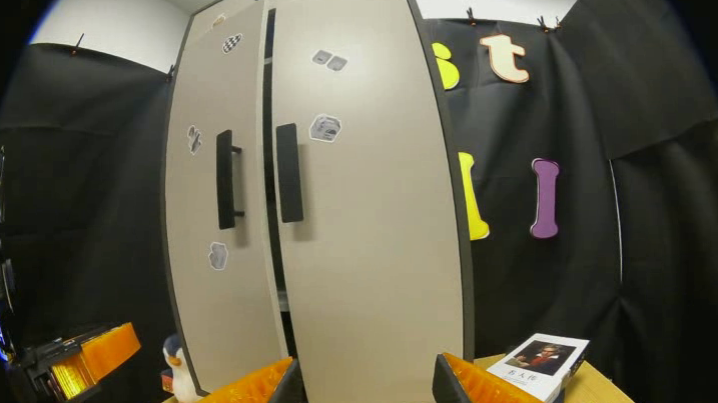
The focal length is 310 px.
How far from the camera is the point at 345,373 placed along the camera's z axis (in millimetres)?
344

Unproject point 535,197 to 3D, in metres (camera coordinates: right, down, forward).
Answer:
(0.499, -0.037, 0.757)

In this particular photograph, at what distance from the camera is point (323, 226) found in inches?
14.60

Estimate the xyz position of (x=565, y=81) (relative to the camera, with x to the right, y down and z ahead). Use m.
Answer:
(0.713, -0.543, 0.768)

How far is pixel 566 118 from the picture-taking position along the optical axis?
764 millimetres

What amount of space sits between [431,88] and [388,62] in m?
0.08

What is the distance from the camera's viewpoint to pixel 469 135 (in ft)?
2.58

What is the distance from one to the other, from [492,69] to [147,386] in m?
1.64

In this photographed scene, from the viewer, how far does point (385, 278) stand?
35.6cm

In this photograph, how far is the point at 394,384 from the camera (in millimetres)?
335

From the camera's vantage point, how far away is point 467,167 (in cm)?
77.6

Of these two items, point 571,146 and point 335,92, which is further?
point 571,146

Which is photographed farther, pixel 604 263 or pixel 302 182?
pixel 604 263

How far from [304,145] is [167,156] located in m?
0.29

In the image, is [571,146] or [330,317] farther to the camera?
[571,146]

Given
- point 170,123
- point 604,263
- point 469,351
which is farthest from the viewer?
point 604,263

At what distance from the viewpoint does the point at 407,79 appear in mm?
386

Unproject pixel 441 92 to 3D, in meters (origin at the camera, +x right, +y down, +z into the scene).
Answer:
(0.111, -0.178, 0.382)

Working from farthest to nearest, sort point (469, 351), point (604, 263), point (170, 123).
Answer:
point (604, 263), point (170, 123), point (469, 351)

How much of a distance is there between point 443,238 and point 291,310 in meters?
0.22

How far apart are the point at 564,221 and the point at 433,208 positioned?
2.124 feet

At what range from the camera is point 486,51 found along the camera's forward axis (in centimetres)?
79.5

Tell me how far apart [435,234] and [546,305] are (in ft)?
2.20
